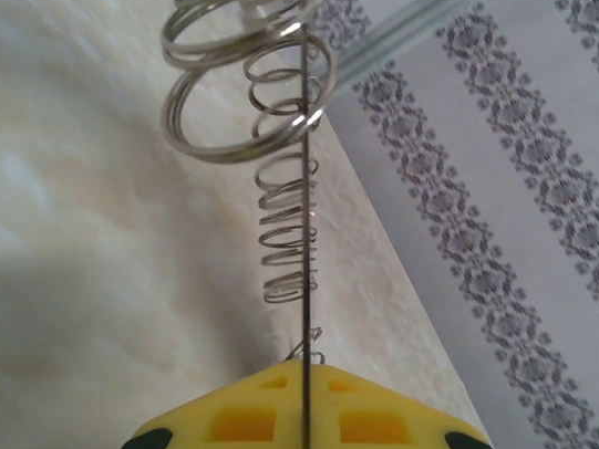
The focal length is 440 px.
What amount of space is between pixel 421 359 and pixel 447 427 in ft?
1.113

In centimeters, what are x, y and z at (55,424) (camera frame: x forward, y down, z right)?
(9.7, 4.5, -5.5)

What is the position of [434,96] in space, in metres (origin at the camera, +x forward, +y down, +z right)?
(0.597, -0.176, 0.186)

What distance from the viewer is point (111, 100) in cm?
17.6

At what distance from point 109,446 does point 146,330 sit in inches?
1.39

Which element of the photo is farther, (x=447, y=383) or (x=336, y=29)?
(x=336, y=29)

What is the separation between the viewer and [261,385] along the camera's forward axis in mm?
80

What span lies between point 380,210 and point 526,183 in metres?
0.191

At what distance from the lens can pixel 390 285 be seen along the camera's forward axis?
1.369 ft

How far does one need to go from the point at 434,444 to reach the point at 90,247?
0.110 metres

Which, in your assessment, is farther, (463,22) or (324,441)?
(463,22)

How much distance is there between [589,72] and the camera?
522 millimetres

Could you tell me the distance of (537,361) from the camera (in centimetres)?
53.2

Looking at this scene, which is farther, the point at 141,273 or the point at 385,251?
the point at 385,251

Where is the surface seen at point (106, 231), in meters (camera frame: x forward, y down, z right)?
(0.139, 0.002, -0.061)

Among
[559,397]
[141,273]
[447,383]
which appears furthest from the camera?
[559,397]

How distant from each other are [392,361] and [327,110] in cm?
44.0

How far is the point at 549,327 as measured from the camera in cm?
52.8

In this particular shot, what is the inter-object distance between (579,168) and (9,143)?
58.4 cm

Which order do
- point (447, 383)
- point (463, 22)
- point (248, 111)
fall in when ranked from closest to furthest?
point (248, 111), point (447, 383), point (463, 22)

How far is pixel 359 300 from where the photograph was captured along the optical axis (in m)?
0.318

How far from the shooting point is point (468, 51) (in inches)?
22.84

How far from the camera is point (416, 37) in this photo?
603 mm
